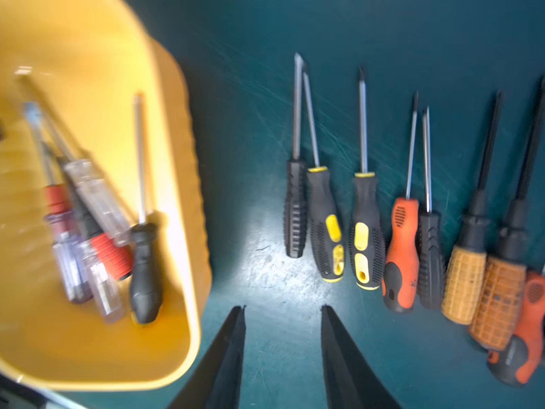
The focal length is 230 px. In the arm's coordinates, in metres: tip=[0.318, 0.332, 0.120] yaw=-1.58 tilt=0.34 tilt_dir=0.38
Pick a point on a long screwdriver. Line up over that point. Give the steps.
Long screwdriver: at (512, 369)
Spot straight below the gripper: (292, 249)
Error right in the image: about 0.166 m
Error up in the image: about -0.078 m
Image right, in the arm's axes = (cos(yaw), sin(yaw)) = (cos(-1.58), sin(-1.58)) = (-0.009, -1.000)
Image up, in the arm's axes = (-sin(yaw), cos(yaw)) = (1.000, -0.009)
Move = error right * image right + error up * image up = 0.166 * (-0.009, -1.000) + (-0.078) * (1.000, -0.009) = (-0.079, -0.165) m
Target = tip + move = (0.318, 0.332) + (-0.079, -0.165) = (0.239, 0.167) m
Length of the move = sqrt((-0.079)^2 + (-0.165)^2) = 0.183 m
Lined up before moving (within 0.02 m)? 0.183 >= 0.02, so no
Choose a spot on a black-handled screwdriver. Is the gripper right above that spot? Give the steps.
Black-handled screwdriver: at (146, 299)
Spot straight below the gripper: (292, 249)
Error right in the image: about -0.122 m
Error up in the image: about -0.043 m
Image right, in the arm's axes = (cos(yaw), sin(yaw)) = (cos(-1.58), sin(-1.58)) = (-0.009, -1.000)
Image up, in the arm's axes = (-sin(yaw), cos(yaw)) = (1.000, -0.009)
Move = error right * image right + error up * image up = -0.122 * (-0.009, -1.000) + (-0.043) * (1.000, -0.009) = (-0.042, 0.122) m
Target = tip + move = (0.318, 0.332) + (-0.042, 0.122) = (0.276, 0.454) m
Length of the move = sqrt((-0.042)^2 + 0.122^2) = 0.129 m
Lined up (within 0.02 m)? 0.129 >= 0.02, so no
